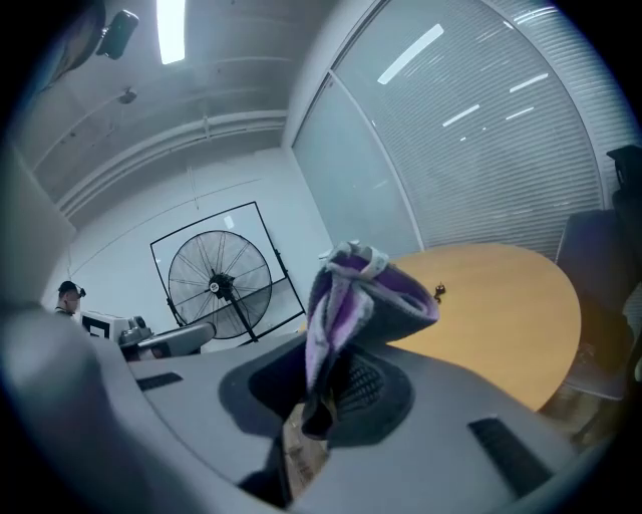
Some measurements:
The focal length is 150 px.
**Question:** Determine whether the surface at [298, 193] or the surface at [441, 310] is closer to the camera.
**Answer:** the surface at [441, 310]

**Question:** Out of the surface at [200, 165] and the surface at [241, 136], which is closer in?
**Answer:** the surface at [200, 165]

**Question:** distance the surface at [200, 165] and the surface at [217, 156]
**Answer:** 0.9 feet

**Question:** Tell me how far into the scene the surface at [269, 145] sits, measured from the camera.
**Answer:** 6.6 feet

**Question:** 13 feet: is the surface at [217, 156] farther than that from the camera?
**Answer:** no

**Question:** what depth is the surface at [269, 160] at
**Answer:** 6.5 feet

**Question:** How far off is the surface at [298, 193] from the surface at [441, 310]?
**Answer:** 6.9 feet

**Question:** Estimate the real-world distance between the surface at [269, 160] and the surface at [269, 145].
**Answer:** 1.0 feet

